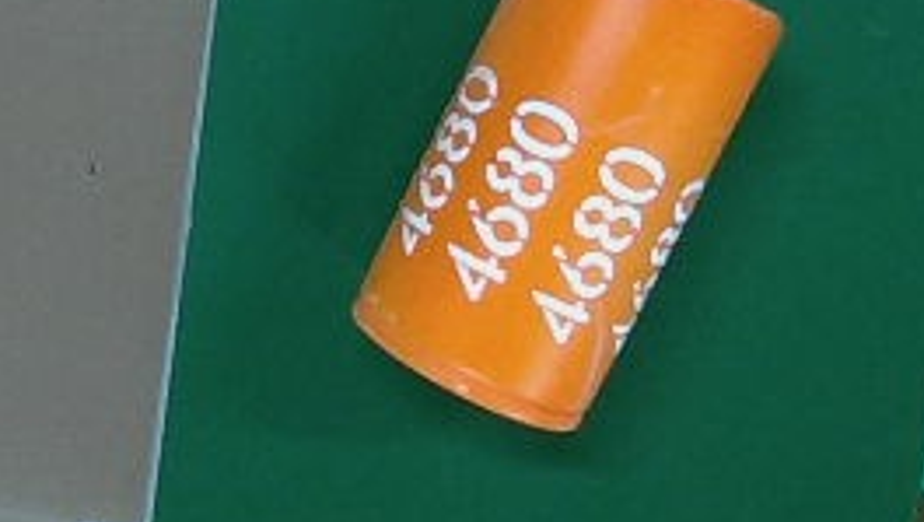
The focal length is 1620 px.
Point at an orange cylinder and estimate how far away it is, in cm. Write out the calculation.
Location: (617, 64)
Edge pixels: (441, 115), (676, 233)
Size in pixels = √((676 - 441)² + (233 - 115)²) = 263 px
True size ≈ 4.6 cm
Depth = focal length × true size / size in pixels = 1620 × 4.6 / 263 = 28.3 cm
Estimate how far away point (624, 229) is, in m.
0.277
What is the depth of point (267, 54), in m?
0.300
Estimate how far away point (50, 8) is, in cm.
37.8
